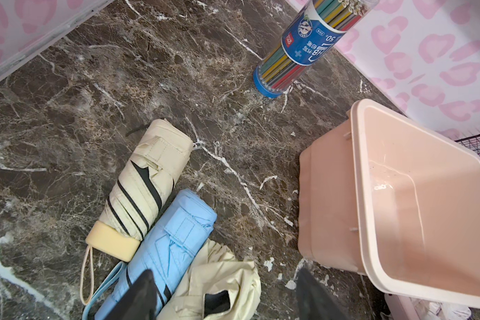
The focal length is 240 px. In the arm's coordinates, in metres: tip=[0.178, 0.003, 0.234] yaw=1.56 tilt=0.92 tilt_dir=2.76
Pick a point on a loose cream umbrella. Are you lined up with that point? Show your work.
Loose cream umbrella: at (210, 295)
Where the gripper would land, going straight down: (149, 258)
Error right in the image: about 0.058 m
Error up in the image: about -0.031 m
Image right, in the arm's axes = (cos(yaw), sin(yaw)) = (cos(1.56), sin(1.56)) = (0.011, 1.000)
Image up, in the arm's axes = (-sin(yaw), cos(yaw)) = (-1.000, 0.011)
Move = error right * image right + error up * image up = 0.058 * (0.011, 1.000) + (-0.031) * (-1.000, 0.011) = (0.032, 0.058) m
Target = tip + move = (0.178, 0.003) + (0.032, 0.058) = (0.210, 0.061) m
Distance to move = sqrt(0.032^2 + 0.058^2) = 0.066 m
Lined up (within 0.02 m)? 0.066 >= 0.02, so no
